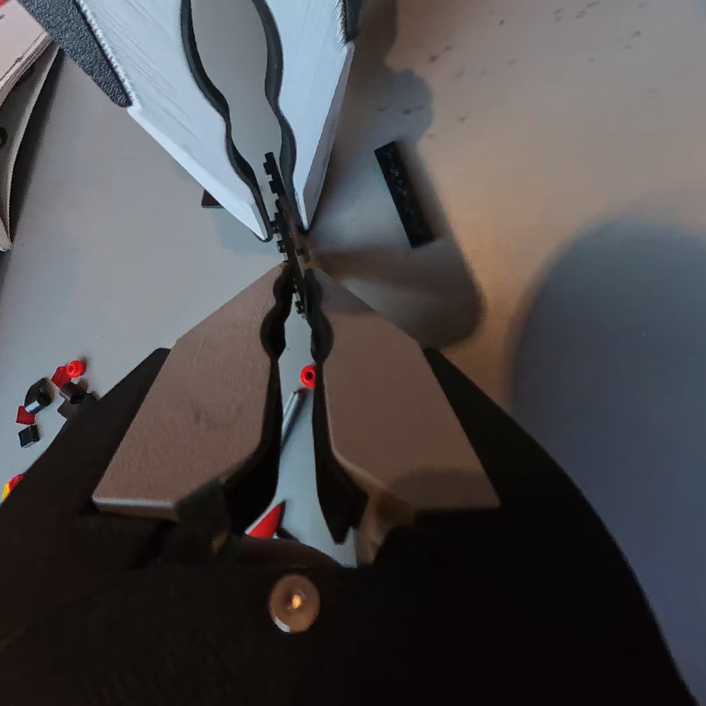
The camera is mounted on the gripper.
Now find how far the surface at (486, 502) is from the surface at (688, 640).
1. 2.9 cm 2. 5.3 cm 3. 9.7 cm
3

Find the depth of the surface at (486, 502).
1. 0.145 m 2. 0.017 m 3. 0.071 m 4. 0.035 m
3

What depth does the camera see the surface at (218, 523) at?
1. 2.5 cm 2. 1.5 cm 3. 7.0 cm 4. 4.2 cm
3

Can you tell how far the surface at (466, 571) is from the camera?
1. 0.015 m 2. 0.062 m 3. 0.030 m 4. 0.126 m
2

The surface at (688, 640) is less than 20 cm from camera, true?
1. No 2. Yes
2

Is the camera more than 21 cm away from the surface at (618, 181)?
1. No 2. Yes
1

